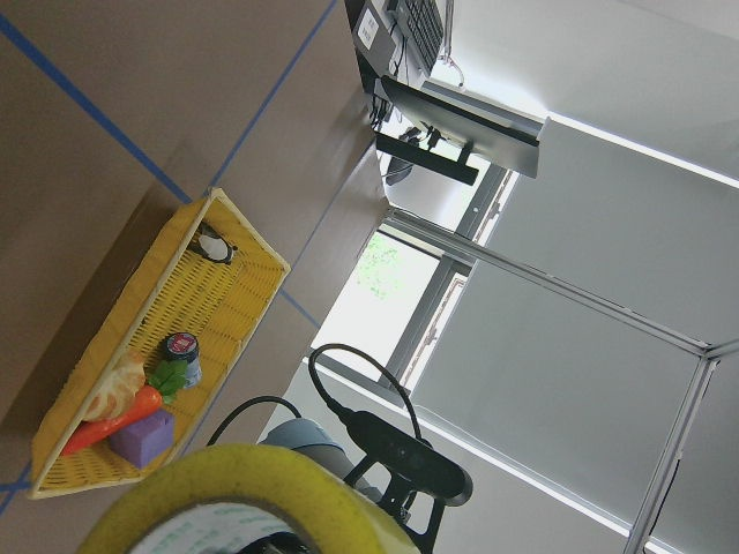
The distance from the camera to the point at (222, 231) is 754 millimetres.
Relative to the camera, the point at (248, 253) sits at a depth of 833 millimetres.
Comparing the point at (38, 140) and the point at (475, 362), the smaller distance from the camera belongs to the point at (38, 140).
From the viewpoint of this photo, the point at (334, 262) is 1330 millimetres away.
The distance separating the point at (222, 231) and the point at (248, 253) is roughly 85 millimetres.
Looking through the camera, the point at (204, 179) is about 704 millimetres away.
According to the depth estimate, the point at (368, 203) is 1364 millimetres from the camera.
